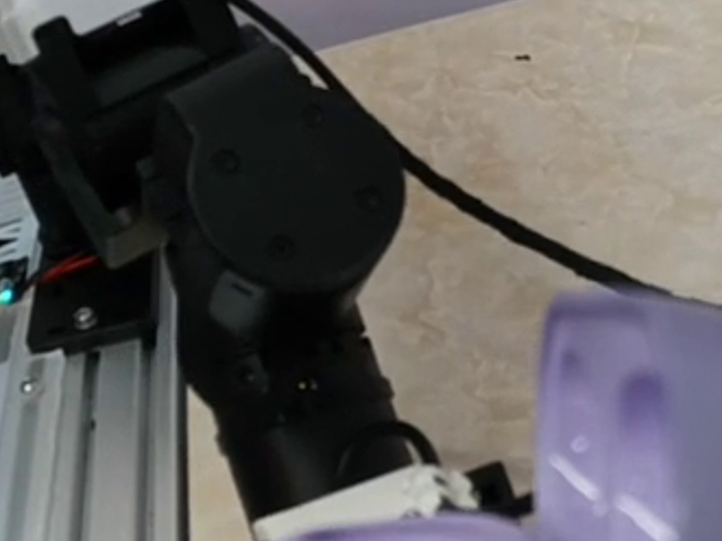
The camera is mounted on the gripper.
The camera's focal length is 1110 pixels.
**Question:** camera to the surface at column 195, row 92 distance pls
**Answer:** 28.6 centimeters.

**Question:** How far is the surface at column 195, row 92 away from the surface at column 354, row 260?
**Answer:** 6.1 centimeters.

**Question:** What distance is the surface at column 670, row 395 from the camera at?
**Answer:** 8.1 centimeters.

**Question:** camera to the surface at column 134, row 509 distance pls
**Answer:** 47.2 centimeters.

